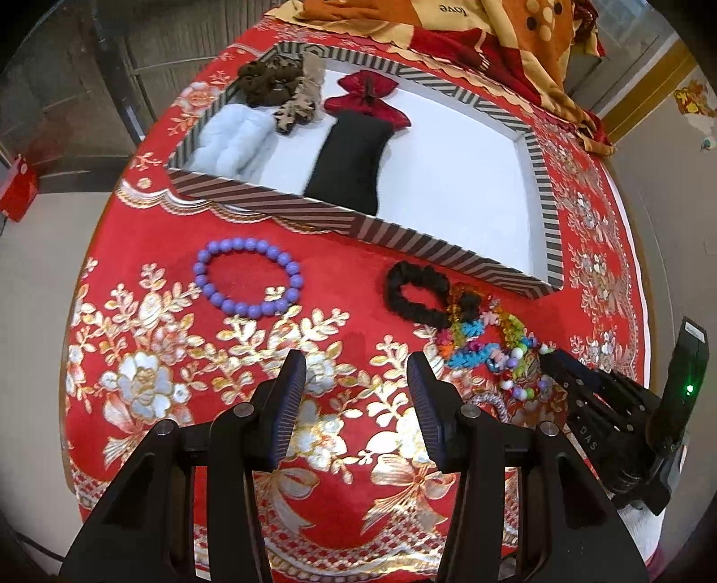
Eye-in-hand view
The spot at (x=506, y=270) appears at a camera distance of 18.0 centimeters.
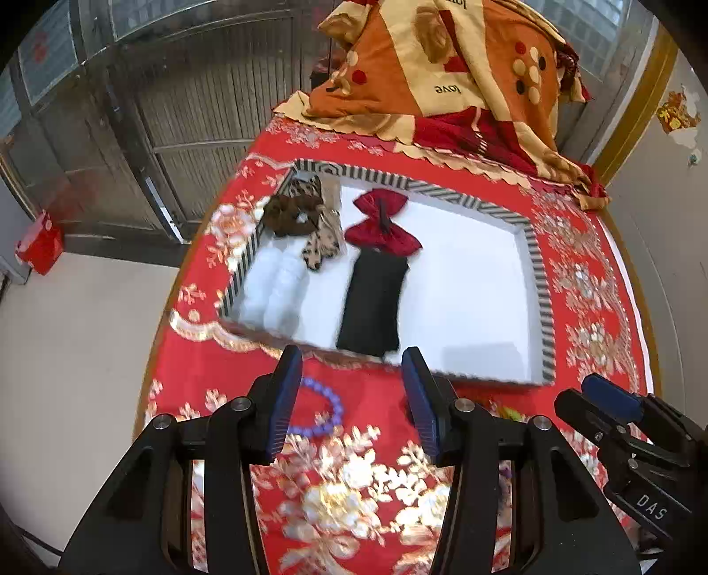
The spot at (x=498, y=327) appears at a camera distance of 27.0 centimeters.
